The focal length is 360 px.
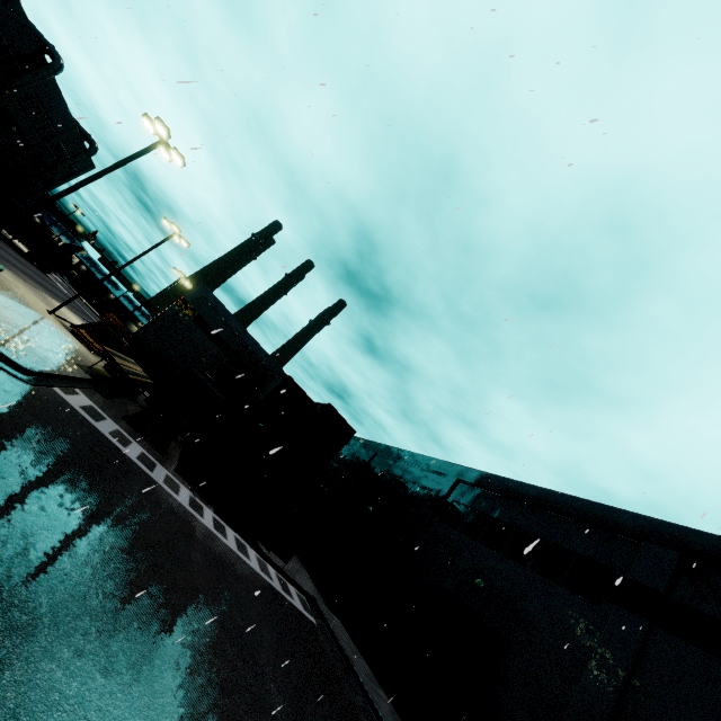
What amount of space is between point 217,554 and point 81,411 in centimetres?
721

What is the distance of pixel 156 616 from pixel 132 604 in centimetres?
57

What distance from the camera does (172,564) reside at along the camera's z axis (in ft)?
29.8

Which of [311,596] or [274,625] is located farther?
[311,596]

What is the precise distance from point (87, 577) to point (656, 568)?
51.6 ft

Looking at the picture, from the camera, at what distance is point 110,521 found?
8305 mm

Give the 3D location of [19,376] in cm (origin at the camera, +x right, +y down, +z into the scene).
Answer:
(-1018, 49, 1077)

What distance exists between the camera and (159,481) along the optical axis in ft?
46.1

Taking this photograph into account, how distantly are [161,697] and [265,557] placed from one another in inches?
528

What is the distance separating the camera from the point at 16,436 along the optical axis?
793cm

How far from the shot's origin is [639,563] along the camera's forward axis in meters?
12.2

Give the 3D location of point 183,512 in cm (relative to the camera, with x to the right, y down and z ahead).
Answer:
(-656, 561, 1334)

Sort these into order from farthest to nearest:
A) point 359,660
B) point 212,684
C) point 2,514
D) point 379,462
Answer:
point 379,462, point 359,660, point 212,684, point 2,514

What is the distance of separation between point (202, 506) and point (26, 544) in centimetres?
1166

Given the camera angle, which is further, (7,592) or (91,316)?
(91,316)

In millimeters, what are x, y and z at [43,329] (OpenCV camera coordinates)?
(-15889, -1552, 18062)

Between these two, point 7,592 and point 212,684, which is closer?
point 7,592

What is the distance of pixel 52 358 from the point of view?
48.3 feet

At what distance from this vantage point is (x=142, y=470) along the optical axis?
44.1ft

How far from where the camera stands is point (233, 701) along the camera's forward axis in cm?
656

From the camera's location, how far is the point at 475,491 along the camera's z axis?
20234 millimetres

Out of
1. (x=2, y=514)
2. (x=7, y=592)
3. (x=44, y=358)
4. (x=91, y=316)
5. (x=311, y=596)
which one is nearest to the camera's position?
(x=7, y=592)

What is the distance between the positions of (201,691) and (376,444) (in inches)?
1071
